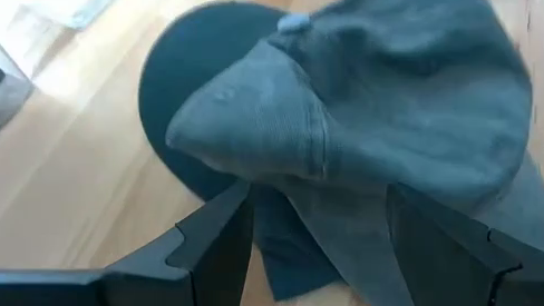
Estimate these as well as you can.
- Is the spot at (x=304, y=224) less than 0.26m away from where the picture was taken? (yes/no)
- yes
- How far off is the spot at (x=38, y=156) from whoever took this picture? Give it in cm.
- 24cm
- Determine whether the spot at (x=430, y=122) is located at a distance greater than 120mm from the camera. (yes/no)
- yes
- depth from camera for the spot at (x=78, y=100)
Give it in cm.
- 26cm
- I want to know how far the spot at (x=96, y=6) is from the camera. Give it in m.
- 0.29m
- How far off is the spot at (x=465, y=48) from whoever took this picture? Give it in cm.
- 17cm
